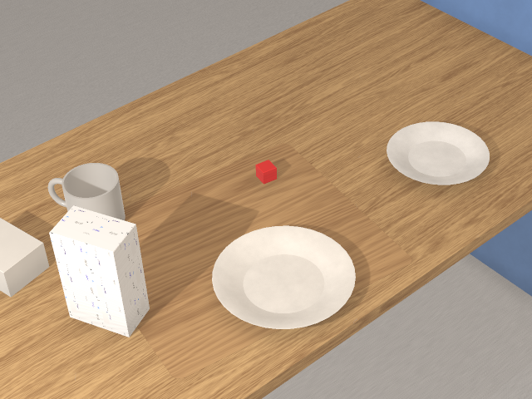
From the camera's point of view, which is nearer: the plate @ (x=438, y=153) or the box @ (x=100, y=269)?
the box

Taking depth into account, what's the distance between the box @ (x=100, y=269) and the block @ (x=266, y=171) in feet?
1.3 feet

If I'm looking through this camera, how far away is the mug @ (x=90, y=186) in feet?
5.1 feet

